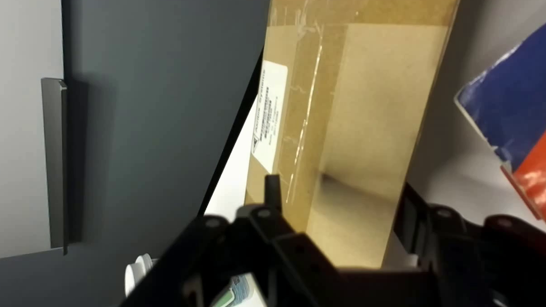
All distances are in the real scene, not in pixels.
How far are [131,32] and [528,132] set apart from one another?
54.27 inches

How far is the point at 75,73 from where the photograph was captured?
4.206ft

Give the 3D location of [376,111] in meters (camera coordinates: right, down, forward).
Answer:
(0.043, -0.017, 0.137)

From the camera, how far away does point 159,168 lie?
1845mm

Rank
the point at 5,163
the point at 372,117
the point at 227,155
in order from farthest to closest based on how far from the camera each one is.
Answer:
the point at 227,155 → the point at 5,163 → the point at 372,117

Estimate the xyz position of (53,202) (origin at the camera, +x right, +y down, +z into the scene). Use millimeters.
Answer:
(-1096, 243, 1650)

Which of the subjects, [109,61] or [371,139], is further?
[109,61]

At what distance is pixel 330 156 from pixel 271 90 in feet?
0.278

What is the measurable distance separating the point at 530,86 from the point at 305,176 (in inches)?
4.00

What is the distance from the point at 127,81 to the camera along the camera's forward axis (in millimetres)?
1396

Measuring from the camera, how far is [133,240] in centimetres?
223.3

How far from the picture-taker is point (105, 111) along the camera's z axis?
1454mm

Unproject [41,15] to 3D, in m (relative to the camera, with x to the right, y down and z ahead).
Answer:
(-0.761, -0.455, 1.093)

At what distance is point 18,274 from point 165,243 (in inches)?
34.05

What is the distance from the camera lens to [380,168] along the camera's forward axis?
136mm

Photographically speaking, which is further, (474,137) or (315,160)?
(315,160)

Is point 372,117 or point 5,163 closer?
point 372,117

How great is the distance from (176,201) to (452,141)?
2.112 meters

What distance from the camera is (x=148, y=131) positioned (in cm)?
163.1

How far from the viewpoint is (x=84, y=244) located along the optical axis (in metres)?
2.038

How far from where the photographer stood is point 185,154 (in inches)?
72.92

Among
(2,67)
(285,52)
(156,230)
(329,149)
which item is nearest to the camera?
(329,149)

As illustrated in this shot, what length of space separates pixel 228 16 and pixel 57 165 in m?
1.022
